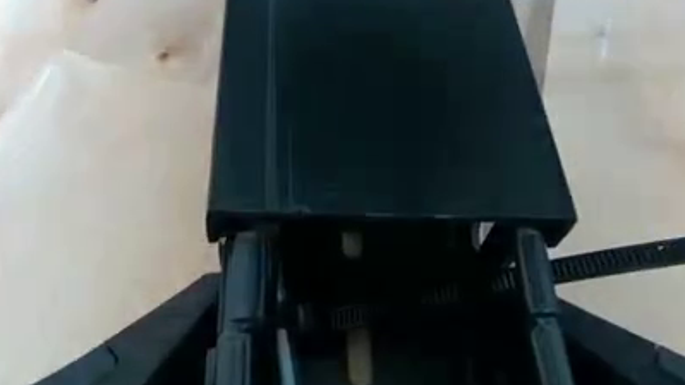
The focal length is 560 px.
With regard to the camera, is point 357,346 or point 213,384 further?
point 357,346

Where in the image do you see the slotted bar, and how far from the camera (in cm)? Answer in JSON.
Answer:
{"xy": [380, 83], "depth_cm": 9.8}

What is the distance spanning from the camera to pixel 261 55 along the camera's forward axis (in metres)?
0.10

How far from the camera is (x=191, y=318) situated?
0.08 metres

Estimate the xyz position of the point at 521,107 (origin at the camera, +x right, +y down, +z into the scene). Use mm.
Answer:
(31, -15, 98)

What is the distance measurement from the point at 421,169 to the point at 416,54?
2.5 cm

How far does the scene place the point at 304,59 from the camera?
9.8 cm

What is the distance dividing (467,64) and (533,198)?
0.03 m

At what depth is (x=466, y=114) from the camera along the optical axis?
9.6 centimetres

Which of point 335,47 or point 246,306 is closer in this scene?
point 246,306

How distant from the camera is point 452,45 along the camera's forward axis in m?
0.10

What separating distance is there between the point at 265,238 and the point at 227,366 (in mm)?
20

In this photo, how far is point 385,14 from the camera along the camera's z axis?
4.22 inches

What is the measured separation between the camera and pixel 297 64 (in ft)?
0.32

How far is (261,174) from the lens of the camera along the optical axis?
0.08m

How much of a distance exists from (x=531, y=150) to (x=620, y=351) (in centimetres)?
3.4

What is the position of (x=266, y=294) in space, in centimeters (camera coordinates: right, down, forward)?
(-1.1, 1.4, 7.8)
